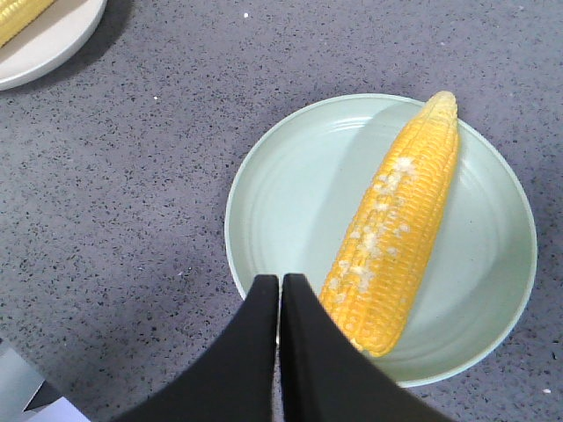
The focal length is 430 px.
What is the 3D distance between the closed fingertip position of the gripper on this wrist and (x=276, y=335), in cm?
2.8

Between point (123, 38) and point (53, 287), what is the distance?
8.67 inches

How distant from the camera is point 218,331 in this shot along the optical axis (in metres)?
0.281

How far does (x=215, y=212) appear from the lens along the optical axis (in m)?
0.314

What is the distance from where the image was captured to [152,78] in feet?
1.197

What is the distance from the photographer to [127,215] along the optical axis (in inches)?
12.41

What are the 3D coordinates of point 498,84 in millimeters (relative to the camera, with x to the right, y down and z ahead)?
(175, -90, 352)

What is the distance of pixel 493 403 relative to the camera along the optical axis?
0.261 m

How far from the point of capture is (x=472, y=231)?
295 millimetres

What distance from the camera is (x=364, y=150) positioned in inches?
12.71

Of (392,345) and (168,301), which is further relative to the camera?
(168,301)

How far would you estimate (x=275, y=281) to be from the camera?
110 millimetres

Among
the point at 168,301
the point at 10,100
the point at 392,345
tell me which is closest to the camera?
the point at 392,345

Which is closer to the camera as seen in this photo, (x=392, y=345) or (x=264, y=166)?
(x=392, y=345)

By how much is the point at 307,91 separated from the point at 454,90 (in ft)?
0.387

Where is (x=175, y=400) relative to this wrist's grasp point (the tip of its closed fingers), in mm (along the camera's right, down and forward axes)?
(-15, -1, -59)

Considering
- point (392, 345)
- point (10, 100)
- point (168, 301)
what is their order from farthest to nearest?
point (10, 100) > point (168, 301) > point (392, 345)

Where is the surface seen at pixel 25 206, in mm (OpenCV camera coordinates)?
(-188, 7, 321)

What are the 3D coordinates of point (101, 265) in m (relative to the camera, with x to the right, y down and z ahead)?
(-0.124, 0.048, 0.302)

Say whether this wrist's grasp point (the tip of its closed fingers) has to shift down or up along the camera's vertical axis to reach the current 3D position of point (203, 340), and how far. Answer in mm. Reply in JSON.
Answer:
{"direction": "down", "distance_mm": 63}

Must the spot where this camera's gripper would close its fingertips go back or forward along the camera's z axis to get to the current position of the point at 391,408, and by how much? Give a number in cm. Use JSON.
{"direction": "back", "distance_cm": 6.0}

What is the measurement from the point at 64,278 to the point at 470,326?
0.870ft

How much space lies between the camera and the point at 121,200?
32.0cm

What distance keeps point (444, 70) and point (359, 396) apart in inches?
13.66

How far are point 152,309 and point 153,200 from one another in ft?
0.259
